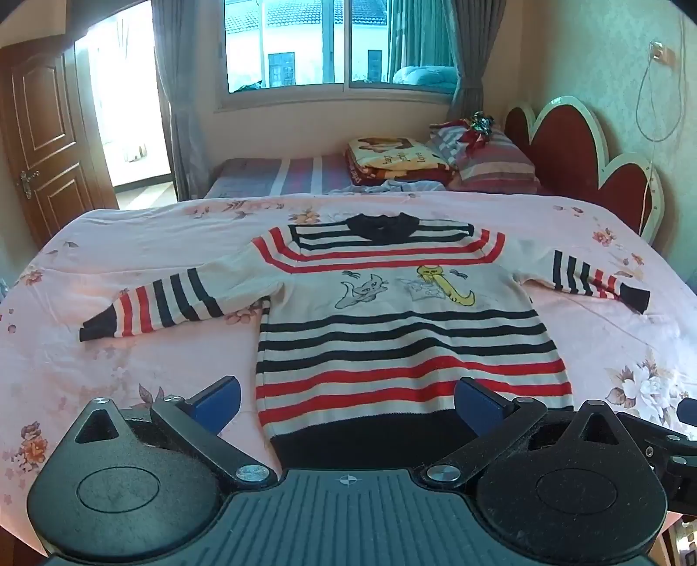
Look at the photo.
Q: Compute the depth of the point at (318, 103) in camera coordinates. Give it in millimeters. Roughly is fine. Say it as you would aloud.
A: one thousand eight hundred four millimetres
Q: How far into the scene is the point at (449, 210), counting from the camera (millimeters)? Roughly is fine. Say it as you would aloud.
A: seven hundred forty-three millimetres
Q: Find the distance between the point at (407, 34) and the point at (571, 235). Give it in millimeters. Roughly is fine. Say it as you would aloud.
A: two thousand eight hundred forty-seven millimetres
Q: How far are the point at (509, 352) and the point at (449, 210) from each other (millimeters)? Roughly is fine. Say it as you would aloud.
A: four hundred thirty-eight millimetres
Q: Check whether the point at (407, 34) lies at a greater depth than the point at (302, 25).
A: yes
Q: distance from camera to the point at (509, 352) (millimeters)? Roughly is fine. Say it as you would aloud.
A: four hundred eighteen millimetres
